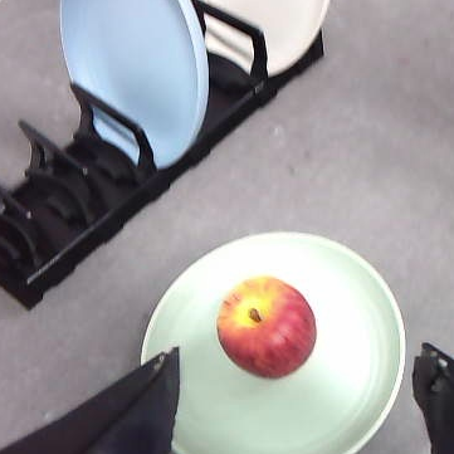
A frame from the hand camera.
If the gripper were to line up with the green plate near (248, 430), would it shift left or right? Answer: left
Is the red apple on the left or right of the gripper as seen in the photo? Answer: left
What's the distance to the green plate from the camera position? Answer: ~42.5 centimeters
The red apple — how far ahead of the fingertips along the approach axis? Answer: ~26.1 centimeters
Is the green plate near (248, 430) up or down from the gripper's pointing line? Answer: down
